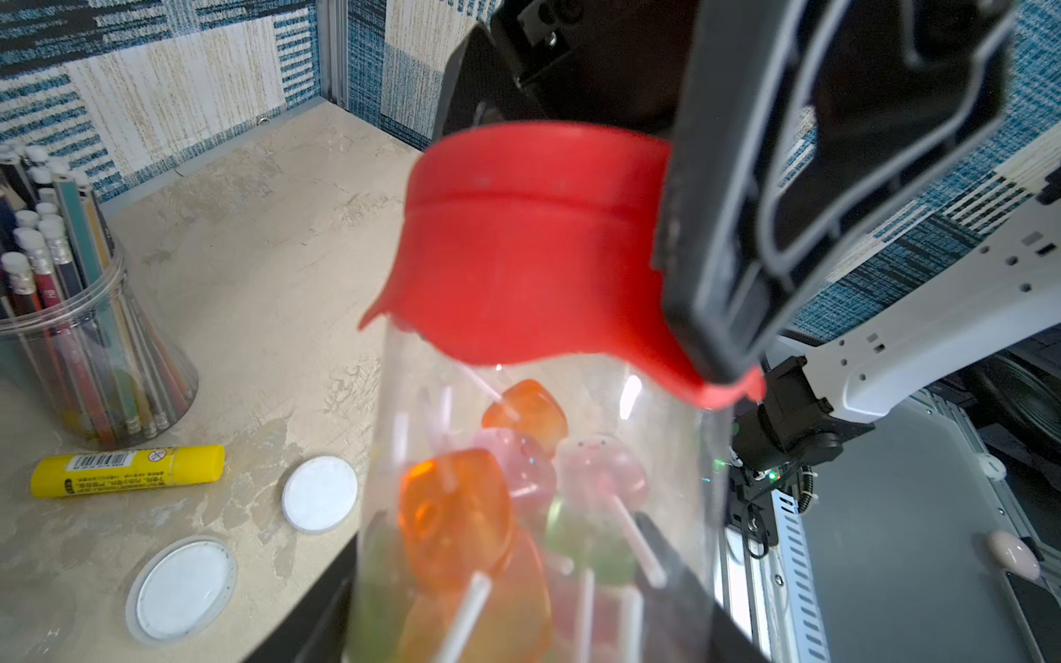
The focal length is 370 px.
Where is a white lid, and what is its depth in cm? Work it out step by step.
Pixel: (322, 484)
Edges: (295, 469), (344, 518)
Size in the image = sqrt((344 - 295)**2 + (518 - 469)**2) = 69 px
Actual size ~ 5.3 cm
Depth = focal length * actual size / size in the image = 370 * 5.3 / 69 = 28.4 cm
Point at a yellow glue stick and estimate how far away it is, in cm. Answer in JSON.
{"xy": [178, 466], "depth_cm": 26.2}
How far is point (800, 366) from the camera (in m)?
0.376
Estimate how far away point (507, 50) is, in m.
0.103
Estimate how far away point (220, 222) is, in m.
0.411
